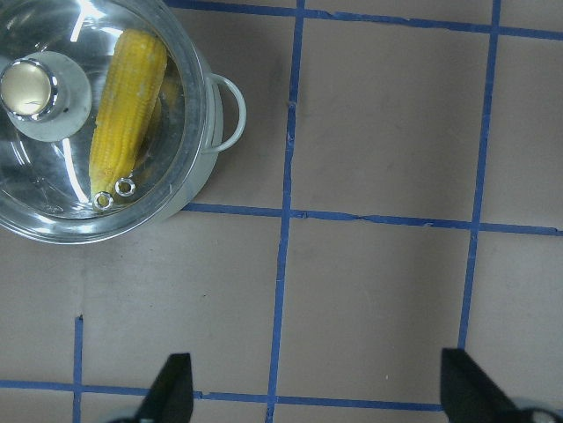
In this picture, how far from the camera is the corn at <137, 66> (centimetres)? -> 39.2 cm
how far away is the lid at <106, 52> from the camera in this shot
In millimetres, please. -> 440 mm
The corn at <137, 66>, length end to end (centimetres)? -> 16.0 cm
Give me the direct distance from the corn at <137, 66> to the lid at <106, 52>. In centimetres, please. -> 7.7 cm
